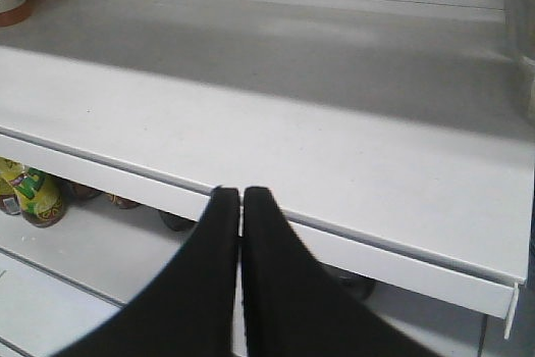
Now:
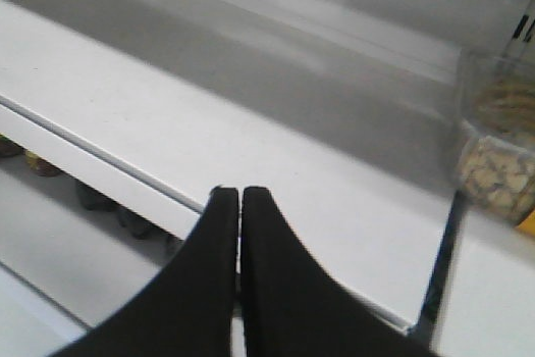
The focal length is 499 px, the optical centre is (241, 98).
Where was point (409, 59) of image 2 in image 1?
[454, 7]
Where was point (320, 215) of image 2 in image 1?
[394, 190]
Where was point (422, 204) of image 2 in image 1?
[502, 154]
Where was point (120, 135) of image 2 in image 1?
[178, 155]
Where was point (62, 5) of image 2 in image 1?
[100, 45]
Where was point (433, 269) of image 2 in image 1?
[529, 220]
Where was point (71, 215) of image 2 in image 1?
[159, 241]
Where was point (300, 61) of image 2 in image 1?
[340, 39]
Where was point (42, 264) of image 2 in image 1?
hidden
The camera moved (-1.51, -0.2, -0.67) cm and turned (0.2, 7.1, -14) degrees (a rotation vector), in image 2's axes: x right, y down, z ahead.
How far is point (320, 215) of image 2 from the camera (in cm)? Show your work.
Same point in image 1: (394, 190)
Lens distortion: small
Without the rotation = (394, 190) rotated by (-0.2, -7.1, 14) degrees = (303, 215)
Parallax in x = 303 - 320 = -17 px
Pixels from centre = 303 - 241 = 62 px
Depth = (focal length * move right - pixels from centre * move ahead) / parallax = (499 * (-1.51) - 62 * (-0.67)) / (-17) = (-753.49 - (-41.54)) / (-17) = -711.95 / (-17) = 41.9 cm
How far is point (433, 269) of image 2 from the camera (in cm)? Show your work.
Same point in image 1: (529, 220)
Lens distortion: small
Without the rotation = (529, 220) rotated by (-0.2, -7.1, 14) degrees = (417, 270)
Parallax in x = 417 - 433 = -16 px
Pixels from centre = 417 - 241 = 176 px
Depth = (focal length * move right - pixels from centre * move ahead) / parallax = (499 * (-1.51) - 176 * (-0.67)) / (-16) = (-753.49 - (-117.92)) / (-16) = -635.57 / (-16) = 39.7 cm
